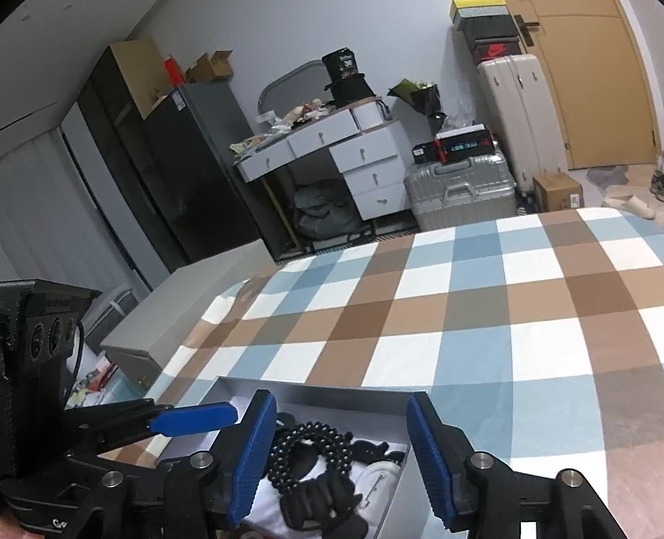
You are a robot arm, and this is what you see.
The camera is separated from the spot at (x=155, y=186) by 2.2 m.
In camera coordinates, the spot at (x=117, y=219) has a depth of 2.6 m.
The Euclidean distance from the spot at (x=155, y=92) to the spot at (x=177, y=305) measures 2.3 m.
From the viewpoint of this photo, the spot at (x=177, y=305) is 0.6 m away.
